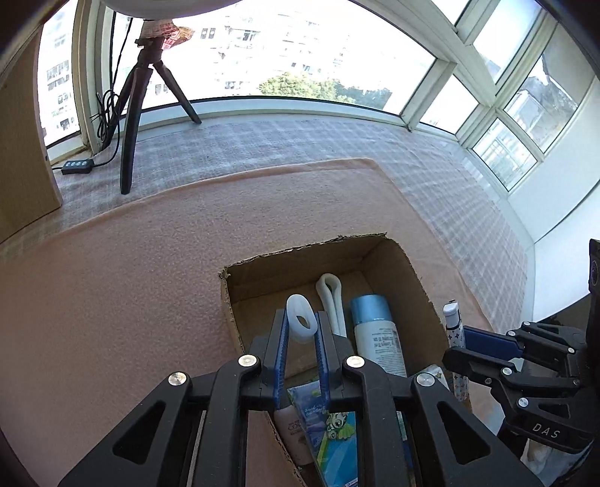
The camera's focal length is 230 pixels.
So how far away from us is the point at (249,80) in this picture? 36.2 centimeters or so.
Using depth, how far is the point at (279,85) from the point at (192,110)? About 21.6 centimeters, straight-line.
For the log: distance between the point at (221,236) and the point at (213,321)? They're about 9.2 centimeters apart.
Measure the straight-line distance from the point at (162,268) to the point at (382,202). That's roughly 33.0 centimeters.
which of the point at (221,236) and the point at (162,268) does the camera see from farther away My answer is the point at (221,236).
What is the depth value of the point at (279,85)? It's roughly 40.3 centimeters from the lens.
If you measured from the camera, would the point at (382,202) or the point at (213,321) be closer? The point at (213,321).
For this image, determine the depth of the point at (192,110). Maybe 29.5 centimeters.
